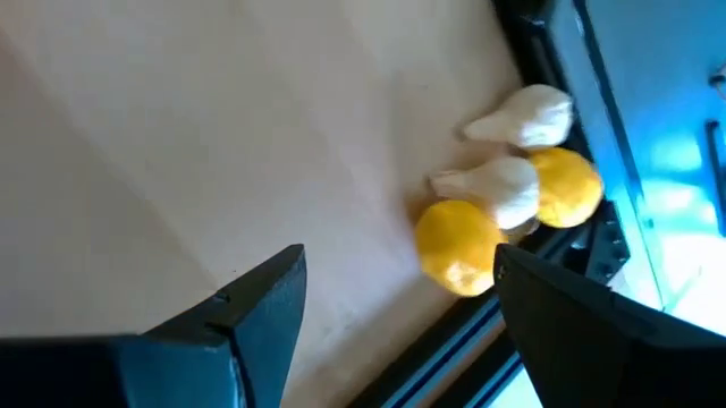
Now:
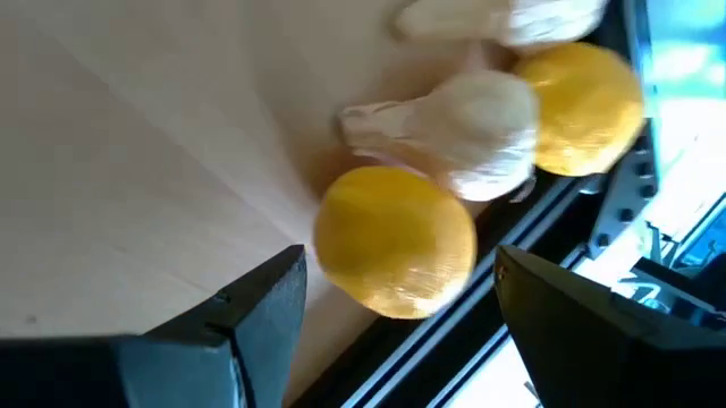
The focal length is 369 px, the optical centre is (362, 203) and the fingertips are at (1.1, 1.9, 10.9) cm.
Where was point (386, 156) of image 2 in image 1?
[457, 198]
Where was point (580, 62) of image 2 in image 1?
[559, 156]
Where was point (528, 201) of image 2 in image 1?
[536, 237]
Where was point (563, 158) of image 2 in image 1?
[555, 210]
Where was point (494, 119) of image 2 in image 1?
[516, 179]
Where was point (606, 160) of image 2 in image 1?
[583, 215]
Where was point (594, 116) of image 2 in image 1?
[571, 184]
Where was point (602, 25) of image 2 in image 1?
[569, 139]
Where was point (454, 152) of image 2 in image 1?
[495, 195]
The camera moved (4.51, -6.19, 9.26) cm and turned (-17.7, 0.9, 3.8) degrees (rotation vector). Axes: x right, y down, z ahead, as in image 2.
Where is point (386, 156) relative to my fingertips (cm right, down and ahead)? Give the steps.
In image 1: (457, 198)
Lens distortion: small
Without the rotation = (457, 198) rotated by (17.7, -0.9, -3.8) degrees = (452, 73)
Disparity in y = 73 - 156 = -83 px
Pixels from centre = 73 - 203 = -130 px
Depth = (focal length × move down - pixels from centre × move ahead) / disparity = (369 × (-6.19) - (-130) × 9.26) / (-83) = (-2284.11 - (-1203.8)) / (-83) = -1080.31 / (-83) = 13.0 cm
Right of the camera = (x - centre x) × depth / focal length = (386 - 362) × 13.0 / 369 = 0.8 cm
Down from the camera = (y - centre y) × depth / focal length = (156 - 203) × 13.0 / 369 = -1.7 cm
From the fingertips = (right, down, depth) - fingertips = (0.8, -1.7, 13.0) - (1.1, 1.9, 10.9) = (-0.3, -3.6, 2.1) cm
Would the fingertips close on that exact spot? no
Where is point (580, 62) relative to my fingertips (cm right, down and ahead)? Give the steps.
In image 1: (559, 156)
Lens distortion: small
Without the rotation = (559, 156) rotated by (17.7, -0.9, -3.8) degrees = (563, 18)
Disparity in y = 18 - 62 = -44 px
Pixels from centre = 18 - 203 = -185 px
Depth = (focal length × move down - pixels from centre × move ahead) / disparity = (369 × (-6.19) - (-185) × 9.26) / (-44) = (-2284.11 - (-1713.1)) / (-44) = -571.01 / (-44) = 13.0 cm
Right of the camera = (x - centre x) × depth / focal length = (580 - 362) × 13.0 / 369 = 7.7 cm
Down from the camera = (y - centre y) × depth / focal length = (62 - 203) × 13.0 / 369 = -5.0 cm
From the fingertips = (right, down, depth) - fingertips = (7.7, -5.0, 13.0) - (1.1, 1.9, 10.9) = (6.6, -6.9, 2.1) cm
Would the fingertips close on that exact spot? no
